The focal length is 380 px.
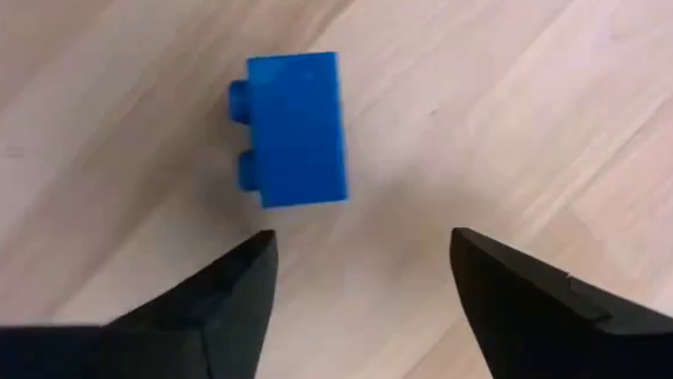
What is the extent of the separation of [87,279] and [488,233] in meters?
0.122

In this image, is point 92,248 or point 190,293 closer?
point 190,293

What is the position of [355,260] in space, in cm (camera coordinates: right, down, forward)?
(0.6, 2.2, 11.8)

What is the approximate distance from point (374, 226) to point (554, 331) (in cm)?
5.9

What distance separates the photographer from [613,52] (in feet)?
0.401

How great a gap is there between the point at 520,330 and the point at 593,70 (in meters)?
0.092

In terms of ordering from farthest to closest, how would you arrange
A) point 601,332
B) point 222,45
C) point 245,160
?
1. point 222,45
2. point 245,160
3. point 601,332

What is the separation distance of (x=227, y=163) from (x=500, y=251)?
7.5 centimetres

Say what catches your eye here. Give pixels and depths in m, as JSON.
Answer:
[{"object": "small blue studded plastic block", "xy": [292, 126], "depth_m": 0.080}]

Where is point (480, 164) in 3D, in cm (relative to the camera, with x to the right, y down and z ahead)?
(4.5, -0.8, 12.0)

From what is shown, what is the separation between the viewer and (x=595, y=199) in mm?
127

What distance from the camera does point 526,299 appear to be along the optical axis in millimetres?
73

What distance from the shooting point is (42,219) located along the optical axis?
0.103 metres

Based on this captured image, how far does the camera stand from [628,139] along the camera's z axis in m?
0.126

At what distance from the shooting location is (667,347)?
4.7 cm

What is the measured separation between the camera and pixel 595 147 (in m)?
0.125

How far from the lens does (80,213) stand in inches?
4.12

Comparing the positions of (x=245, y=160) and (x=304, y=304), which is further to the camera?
(x=304, y=304)
